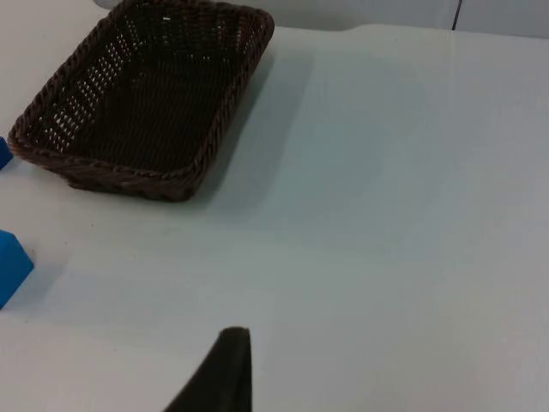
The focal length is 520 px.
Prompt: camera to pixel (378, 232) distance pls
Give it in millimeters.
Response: about 491 millimeters

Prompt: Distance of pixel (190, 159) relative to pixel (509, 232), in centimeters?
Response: about 32 centimeters

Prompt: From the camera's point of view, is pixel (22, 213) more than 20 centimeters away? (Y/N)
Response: Y

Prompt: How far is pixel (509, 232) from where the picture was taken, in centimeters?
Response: about 49 centimeters

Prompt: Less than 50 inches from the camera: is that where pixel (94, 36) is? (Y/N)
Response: Y

